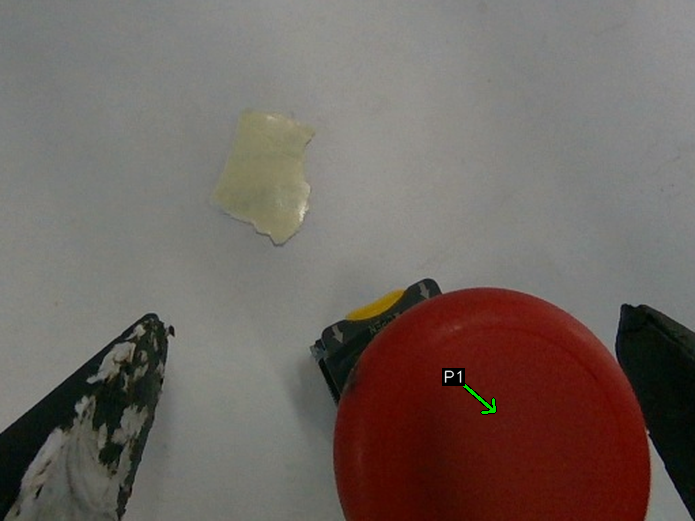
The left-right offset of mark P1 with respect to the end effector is 0.3 inches right.
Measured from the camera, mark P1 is 2.6 inches away.
